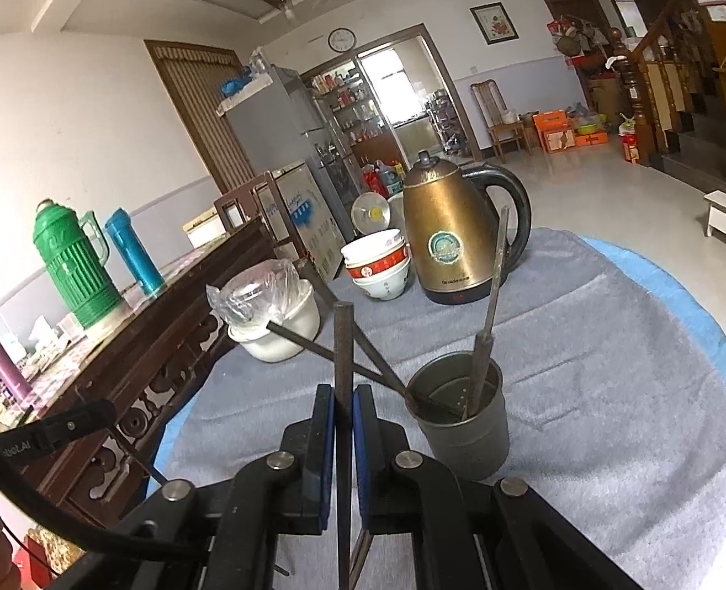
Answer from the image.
When you look at this photo, can you tell me which of the two, the metal cup at (464, 426) or the spot at pixel (572, 408), is positioned farther away from the camera that took it?
Answer: The spot at pixel (572, 408).
What's the range from the camera to the spot at pixel (202, 232)? (in metres)
Answer: Approx. 1.777 m.
For the log: distance between the spot at pixel (572, 408) and the metal cup at (464, 426)? (in metres)
Answer: Approx. 0.150 m.
How far back is the spot at pixel (352, 215) relative to the spot at pixel (212, 469), as seen by the camera? (in metres)
Answer: Approx. 2.222 m.
How far off is the spot at pixel (494, 334) from whoever took this picture? (in metres)
Answer: Approx. 0.431 m.
